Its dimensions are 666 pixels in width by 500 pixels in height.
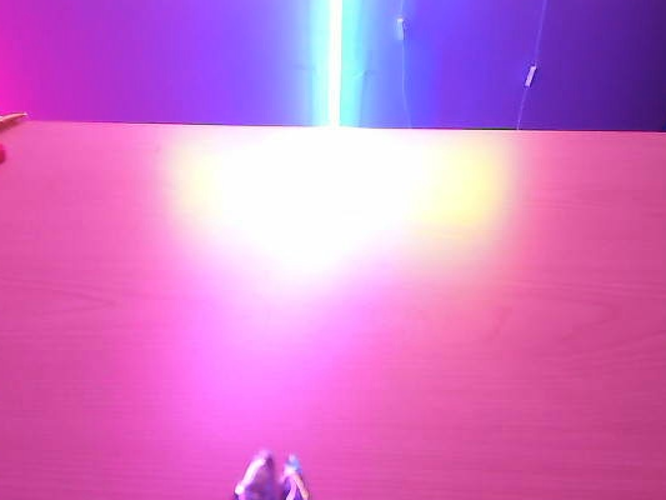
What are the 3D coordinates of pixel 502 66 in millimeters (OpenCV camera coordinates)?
(541, -584, 1817)

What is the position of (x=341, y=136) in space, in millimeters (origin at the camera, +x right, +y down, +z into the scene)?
(11, -138, 690)

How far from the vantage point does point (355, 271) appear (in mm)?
426

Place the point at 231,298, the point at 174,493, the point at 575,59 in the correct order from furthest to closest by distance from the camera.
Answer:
the point at 575,59, the point at 231,298, the point at 174,493

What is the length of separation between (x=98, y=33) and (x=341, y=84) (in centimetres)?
79.9

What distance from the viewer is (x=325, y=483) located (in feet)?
0.870

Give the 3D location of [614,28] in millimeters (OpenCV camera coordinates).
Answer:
(857, -677, 1741)

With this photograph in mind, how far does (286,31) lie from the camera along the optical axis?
182.2 centimetres

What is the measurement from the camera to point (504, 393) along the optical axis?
1.037 feet

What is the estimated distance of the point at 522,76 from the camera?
1827 mm

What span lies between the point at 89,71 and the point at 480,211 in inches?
69.26

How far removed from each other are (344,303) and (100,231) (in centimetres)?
22.7

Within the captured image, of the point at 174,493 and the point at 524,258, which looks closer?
the point at 174,493

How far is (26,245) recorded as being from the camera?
18.03 inches

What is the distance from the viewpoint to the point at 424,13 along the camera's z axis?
176.1 cm

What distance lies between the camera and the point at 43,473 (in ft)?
0.885

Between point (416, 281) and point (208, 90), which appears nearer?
point (416, 281)

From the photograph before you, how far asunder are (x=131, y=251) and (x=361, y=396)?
0.235m

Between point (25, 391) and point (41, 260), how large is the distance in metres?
0.149

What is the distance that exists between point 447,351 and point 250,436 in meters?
0.130

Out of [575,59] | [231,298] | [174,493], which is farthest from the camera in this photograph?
[575,59]

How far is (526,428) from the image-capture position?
29.4 centimetres

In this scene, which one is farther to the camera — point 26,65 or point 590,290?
point 26,65
